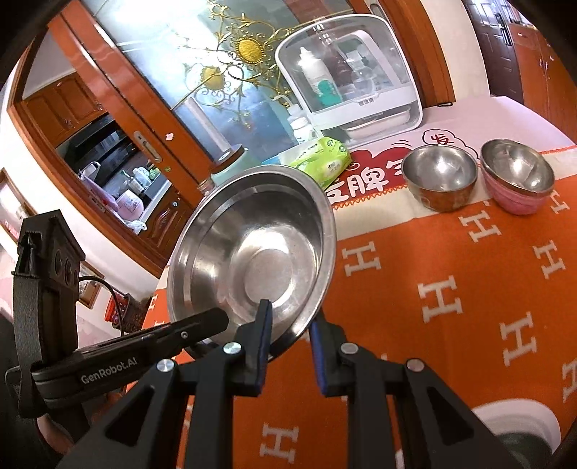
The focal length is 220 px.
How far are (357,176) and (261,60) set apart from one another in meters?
0.407

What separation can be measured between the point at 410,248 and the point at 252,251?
0.618 ft

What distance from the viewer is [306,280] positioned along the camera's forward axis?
0.524ft

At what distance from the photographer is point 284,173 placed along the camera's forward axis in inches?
6.17

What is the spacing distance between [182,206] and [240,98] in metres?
1.230

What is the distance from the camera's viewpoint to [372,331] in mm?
211

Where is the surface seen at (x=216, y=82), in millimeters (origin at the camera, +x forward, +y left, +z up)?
(470, 209, 473)

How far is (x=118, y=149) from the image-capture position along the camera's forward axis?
1.469m

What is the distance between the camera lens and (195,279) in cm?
18.3

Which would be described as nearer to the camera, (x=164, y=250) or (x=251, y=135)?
(x=251, y=135)

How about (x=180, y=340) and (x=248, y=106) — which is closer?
(x=180, y=340)

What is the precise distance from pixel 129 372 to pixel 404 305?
9.46 inches

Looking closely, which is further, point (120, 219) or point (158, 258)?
point (158, 258)

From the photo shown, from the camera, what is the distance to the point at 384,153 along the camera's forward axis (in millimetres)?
386

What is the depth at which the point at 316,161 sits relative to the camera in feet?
1.243

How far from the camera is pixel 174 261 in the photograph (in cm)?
17.8

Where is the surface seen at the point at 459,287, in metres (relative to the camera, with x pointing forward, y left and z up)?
(0.182, -0.182, -0.042)

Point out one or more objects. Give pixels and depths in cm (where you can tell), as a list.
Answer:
- small steel bowl [437,176]: 24.5 cm
- pink-sided steel bowl [517,176]
